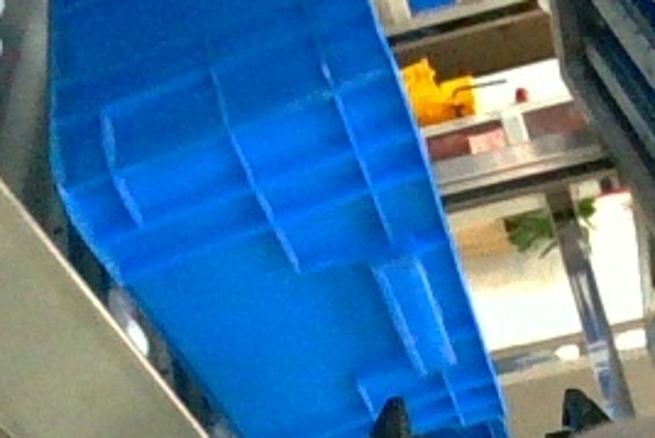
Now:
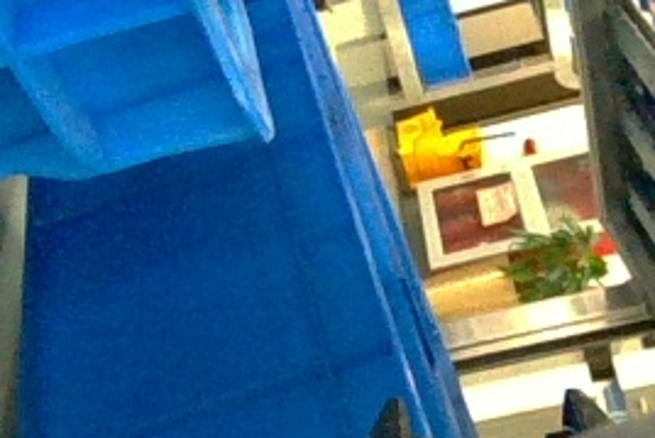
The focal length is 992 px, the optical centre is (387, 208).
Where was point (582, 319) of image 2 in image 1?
[543, 159]
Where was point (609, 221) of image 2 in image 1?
[569, 76]
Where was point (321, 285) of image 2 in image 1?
out of view
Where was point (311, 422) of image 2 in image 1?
out of view
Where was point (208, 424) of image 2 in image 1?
out of view
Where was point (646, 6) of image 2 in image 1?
out of view
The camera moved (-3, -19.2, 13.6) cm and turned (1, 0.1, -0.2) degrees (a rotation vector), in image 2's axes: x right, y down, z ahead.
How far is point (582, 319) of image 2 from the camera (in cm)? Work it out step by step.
Same point in image 1: (543, 159)
Lens distortion: small
With the camera's turn undone = (543, 159) rotated by (-1, -0.1, 0.2) degrees = (541, 177)
Parallax in y = 177 − 319 = -142 px
Pixels from centre = 177 − 208 = -31 px
Depth = (focal length × move down − pixels from centre × move ahead) ÷ parallax = (992 × (-19.2) − (-31) × 13.6) ÷ (-142) = (-19046.4 − (-421.6)) ÷ (-142) = -18624.8 ÷ (-142) = 131.2 cm
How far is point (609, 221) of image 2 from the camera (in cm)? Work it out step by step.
Same point in image 1: (569, 76)
Lens distortion: small
With the camera's turn undone = (569, 76) rotated by (-1, -0.1, 0.2) degrees = (567, 94)
Parallax in y = 94 − 221 = -127 px
Pixels from centre = 94 − 208 = -114 px
Depth = (focal length × move down − pixels from centre × move ahead) ÷ parallax = (992 × (-19.2) − (-114) × 13.6) ÷ (-127) = (-19046.4 − (-1550.4)) ÷ (-127) = -17496 ÷ (-127) = 137.8 cm
